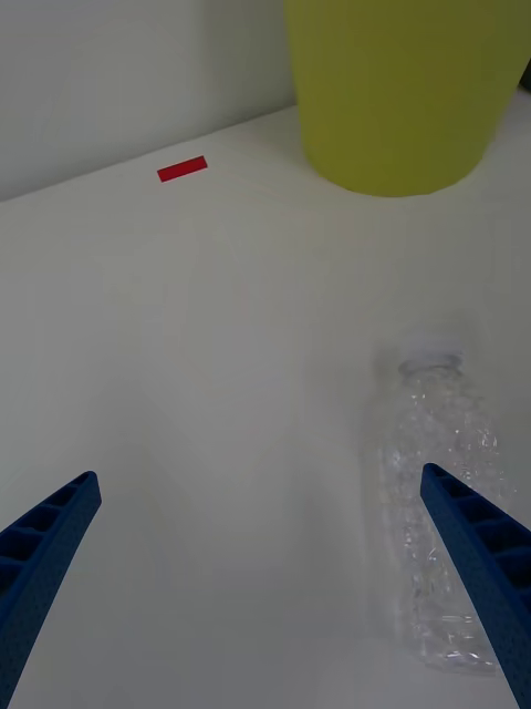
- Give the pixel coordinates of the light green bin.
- (404, 101)
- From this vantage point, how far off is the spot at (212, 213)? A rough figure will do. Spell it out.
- Thirty-seven centimetres
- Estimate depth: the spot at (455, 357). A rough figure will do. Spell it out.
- Twenty-seven centimetres
